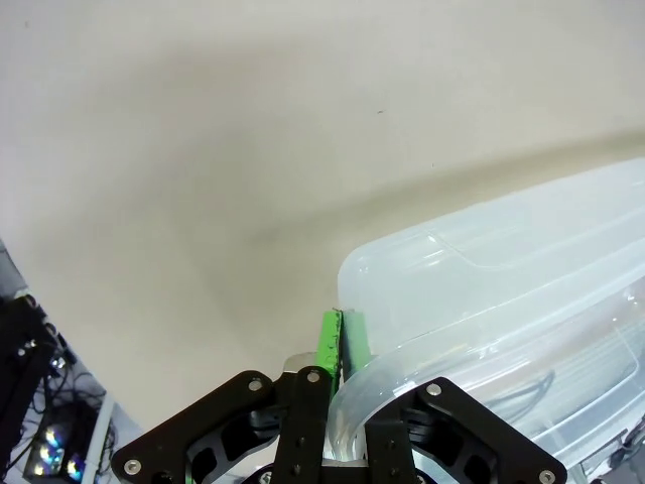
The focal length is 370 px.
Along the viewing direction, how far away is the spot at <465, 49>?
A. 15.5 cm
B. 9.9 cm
A. 15.5 cm

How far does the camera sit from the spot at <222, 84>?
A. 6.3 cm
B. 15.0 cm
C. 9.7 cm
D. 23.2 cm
B. 15.0 cm

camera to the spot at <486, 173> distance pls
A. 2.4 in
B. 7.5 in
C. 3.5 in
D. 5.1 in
B. 7.5 in

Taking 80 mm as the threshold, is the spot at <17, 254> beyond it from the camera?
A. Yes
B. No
A. Yes

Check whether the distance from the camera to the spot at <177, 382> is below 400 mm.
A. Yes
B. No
A. Yes

